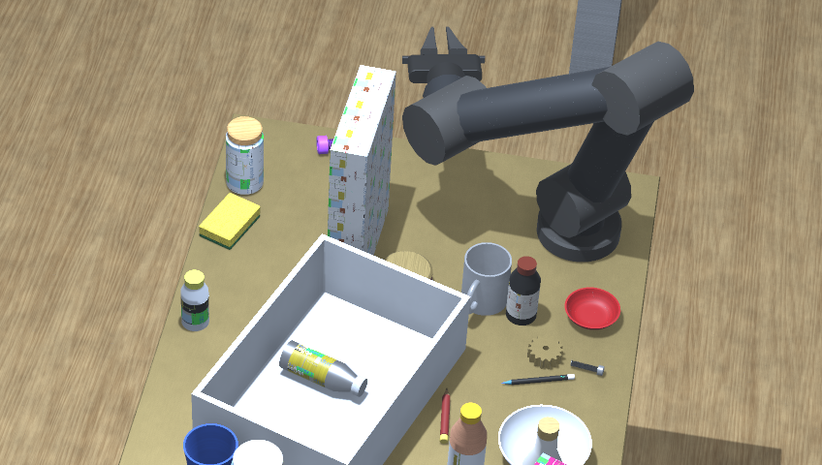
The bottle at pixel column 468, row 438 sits 3.39 metres from the camera.
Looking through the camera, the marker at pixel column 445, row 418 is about 3.57 metres away.
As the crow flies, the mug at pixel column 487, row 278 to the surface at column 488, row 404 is 0.20 metres.
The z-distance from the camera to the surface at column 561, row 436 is 3.56 metres.
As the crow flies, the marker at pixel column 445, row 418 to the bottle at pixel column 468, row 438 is 0.18 metres.
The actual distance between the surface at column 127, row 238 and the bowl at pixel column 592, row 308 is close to 1.65 metres.
